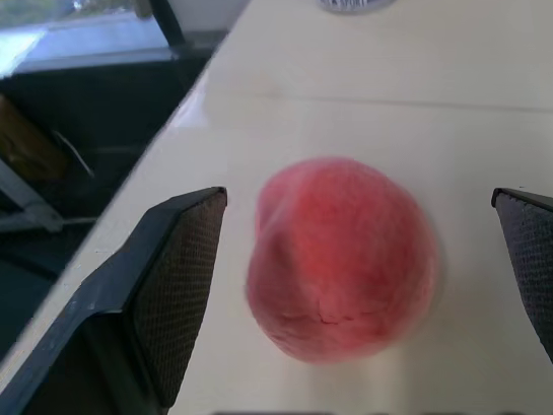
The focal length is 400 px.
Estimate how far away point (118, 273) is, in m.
0.063
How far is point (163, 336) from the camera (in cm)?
6.7
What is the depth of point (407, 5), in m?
0.299
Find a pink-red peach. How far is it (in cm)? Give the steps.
Position in the image: (339, 273)
Edges: (329, 361), (357, 161)
Apparent size = √((357 - 329)² + (361 - 161)²) = 202 px
Actual size ≈ 6.3 cm
Distance = focal length × actual size / apparent size = 400 × 6.3 / 202 = 12.5 cm
